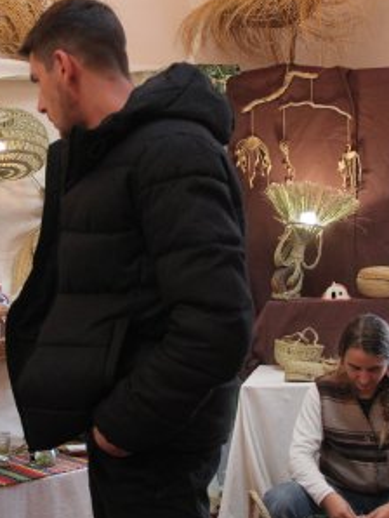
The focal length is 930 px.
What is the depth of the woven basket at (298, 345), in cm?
363.1
